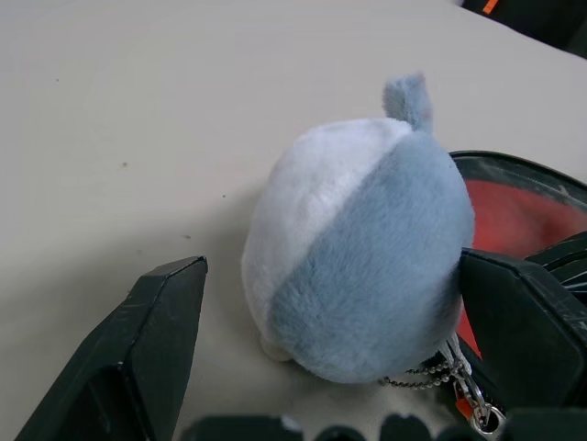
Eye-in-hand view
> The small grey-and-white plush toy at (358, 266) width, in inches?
2.6 in
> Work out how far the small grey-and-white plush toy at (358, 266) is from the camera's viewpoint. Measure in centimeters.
8.1 cm
